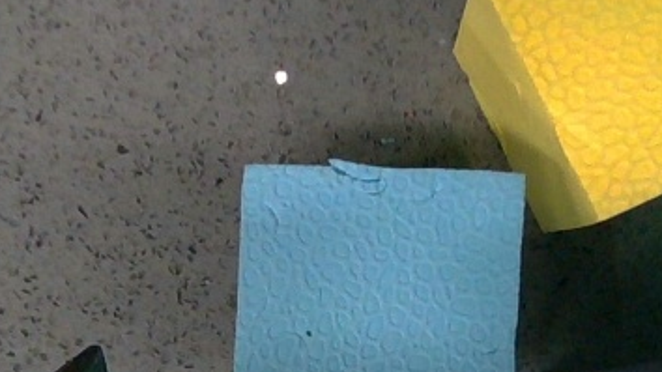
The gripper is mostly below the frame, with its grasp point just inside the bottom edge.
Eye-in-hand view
How far into the scene is the block located at 651,42, counting from the camera? 14.8 cm.
In the image from the wrist camera, what shift lines the gripper up on the block located at 651,42? 5.4 cm to the right and 2.3 cm up.
